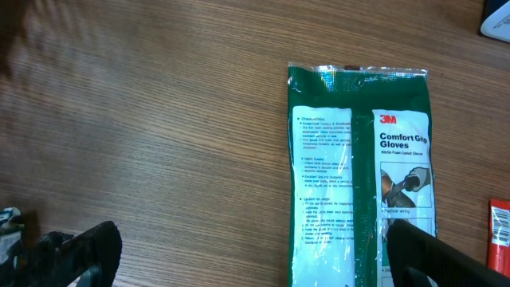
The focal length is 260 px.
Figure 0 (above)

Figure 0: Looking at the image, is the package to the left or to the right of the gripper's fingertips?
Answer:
right
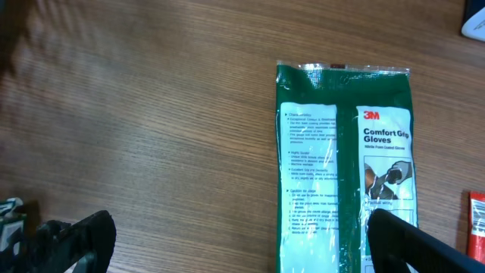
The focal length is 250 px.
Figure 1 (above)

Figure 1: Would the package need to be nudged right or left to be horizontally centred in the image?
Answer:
left
